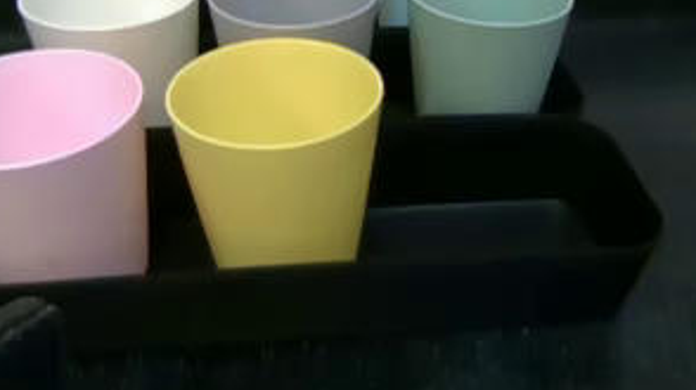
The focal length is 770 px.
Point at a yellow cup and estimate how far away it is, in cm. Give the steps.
Pixel: (273, 100)
Endpoints: (274, 39), (274, 263)
Apparent span = 263 - 39 = 224 px
Physical span: about 8.4 cm
Distance from the camera = focal length * physical span / apparent span = 770 * 8.4 / 224 = 28.9 cm
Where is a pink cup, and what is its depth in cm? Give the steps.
Pixel: (20, 131)
Endpoints: (19, 53), (31, 280)
Apparent span = sqrt((31 - 19)^2 + (280 - 53)^2) = 227 px
Physical span: about 8.2 cm
Distance from the camera = focal length * physical span / apparent span = 770 * 8.2 / 227 = 27.8 cm
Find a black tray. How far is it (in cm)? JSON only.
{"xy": [514, 216], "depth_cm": 35.0}
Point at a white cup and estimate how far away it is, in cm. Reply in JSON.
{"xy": [110, 5], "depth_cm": 35.6}
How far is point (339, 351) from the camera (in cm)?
28.5
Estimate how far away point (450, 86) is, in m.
0.34
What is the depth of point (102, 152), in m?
0.24
